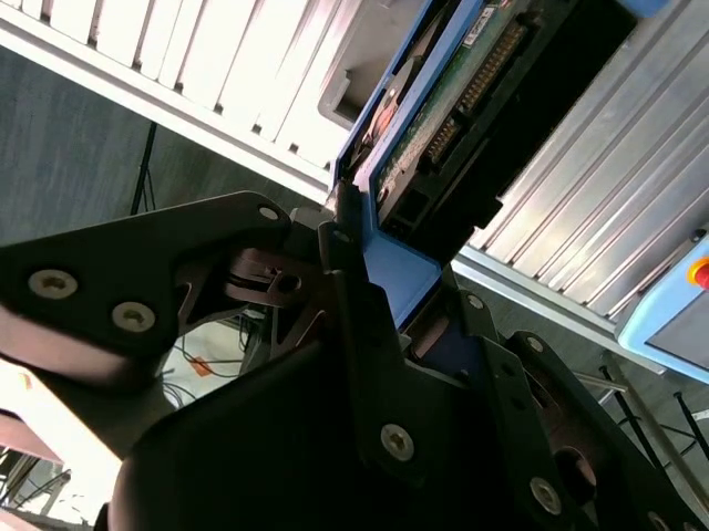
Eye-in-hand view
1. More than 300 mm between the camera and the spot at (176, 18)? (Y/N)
Y.
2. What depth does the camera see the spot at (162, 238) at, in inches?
Roughly 3.4 in from the viewpoint.
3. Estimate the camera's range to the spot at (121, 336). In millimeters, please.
It's about 65 mm away.
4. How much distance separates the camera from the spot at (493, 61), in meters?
0.105 m or so.
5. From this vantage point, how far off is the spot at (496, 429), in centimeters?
7.8 cm, roughly.
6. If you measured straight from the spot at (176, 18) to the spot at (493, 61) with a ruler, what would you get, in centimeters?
My estimate is 37.0 cm.
